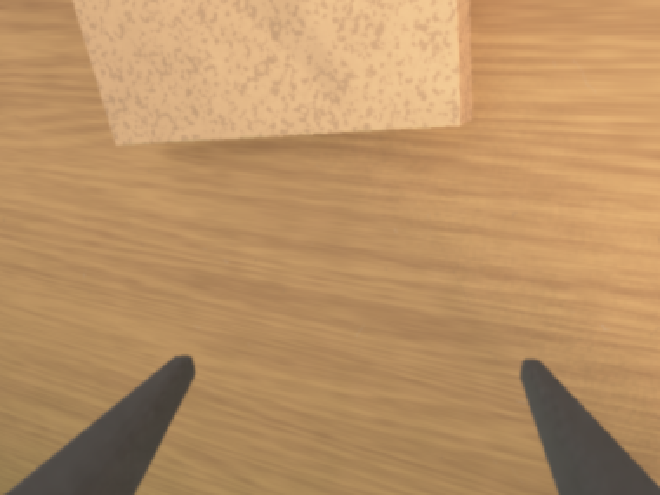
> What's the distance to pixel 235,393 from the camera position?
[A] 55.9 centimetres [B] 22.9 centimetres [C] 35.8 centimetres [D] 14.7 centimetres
C
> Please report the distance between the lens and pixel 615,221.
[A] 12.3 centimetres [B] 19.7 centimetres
B
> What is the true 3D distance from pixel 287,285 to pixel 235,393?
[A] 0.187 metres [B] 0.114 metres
B
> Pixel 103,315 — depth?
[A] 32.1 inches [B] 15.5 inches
B
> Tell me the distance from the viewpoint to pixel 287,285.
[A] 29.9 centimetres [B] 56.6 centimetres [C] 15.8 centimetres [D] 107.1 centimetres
A
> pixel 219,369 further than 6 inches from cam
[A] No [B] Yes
B
